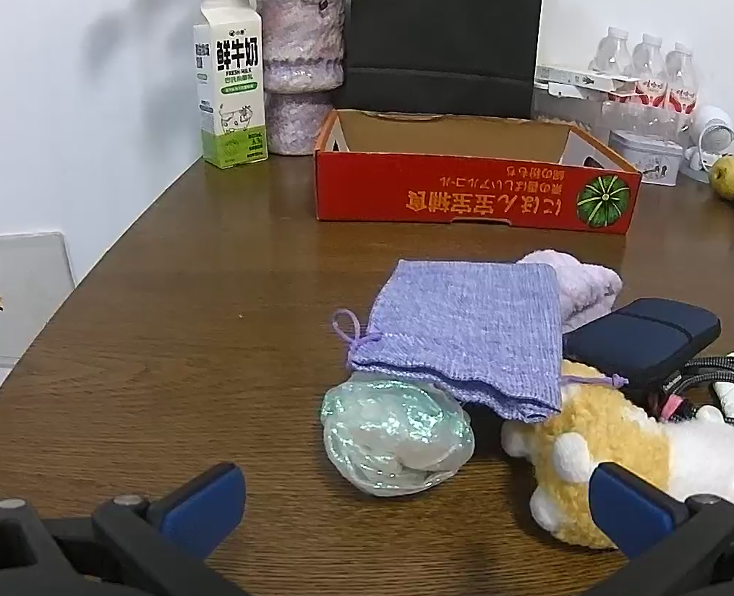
Let me know the depth of the purple knit pouch at (471, 329). Reply in plain English.
25.2 cm, roughly.
Give the depth of the black paper bag at (445, 25) relative to the camera. Reply in plain English.
Around 64.1 cm.
How far is the iridescent crumpled bag at (394, 434) from where the picture was taken? Reply in plain English.
Somewhere near 20.7 cm.
Compute the depth of the navy case at (641, 332) in camera coordinates. Reply in plain English.
Maybe 28.6 cm.
the empty red cardboard box at (471, 199) further than 40 cm from cam
Yes
Distance of the milk carton at (230, 84) from the lens? Reply in plain English.
It's about 64.2 cm away.
Which one is less deep in the scene, point (70, 338) or point (634, 150)? Reply in plain English.
The nearer one is point (70, 338).
